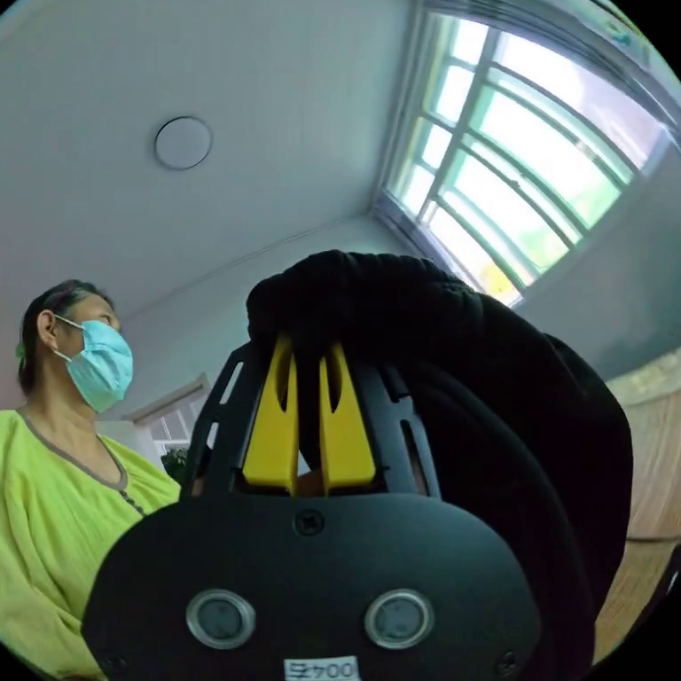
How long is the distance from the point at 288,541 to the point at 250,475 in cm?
2.3

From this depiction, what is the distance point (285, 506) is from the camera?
4.7 cm

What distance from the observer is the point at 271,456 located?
6.4 cm

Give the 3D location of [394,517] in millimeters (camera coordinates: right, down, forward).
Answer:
(12, 38, 46)

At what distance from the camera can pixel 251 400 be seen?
0.259ft

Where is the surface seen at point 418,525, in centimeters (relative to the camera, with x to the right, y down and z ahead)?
(1.8, 4.0, 4.5)

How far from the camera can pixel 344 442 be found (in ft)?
0.229

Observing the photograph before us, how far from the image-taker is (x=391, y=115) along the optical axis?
5.573 feet

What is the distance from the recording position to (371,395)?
0.084m

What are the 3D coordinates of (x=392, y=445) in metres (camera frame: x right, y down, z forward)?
(0.016, 0.031, 0.069)

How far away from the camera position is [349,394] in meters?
0.085

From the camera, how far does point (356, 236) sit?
2.728 metres

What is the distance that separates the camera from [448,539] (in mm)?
42

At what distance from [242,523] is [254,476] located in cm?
1.6
